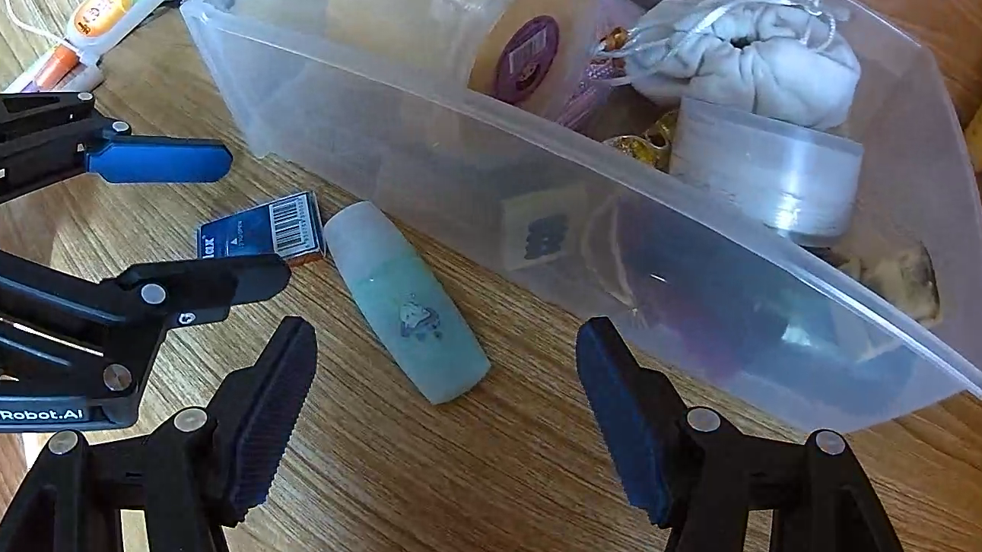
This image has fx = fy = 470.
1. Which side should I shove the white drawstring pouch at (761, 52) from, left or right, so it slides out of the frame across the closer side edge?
left
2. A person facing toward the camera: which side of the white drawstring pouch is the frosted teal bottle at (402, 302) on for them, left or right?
right
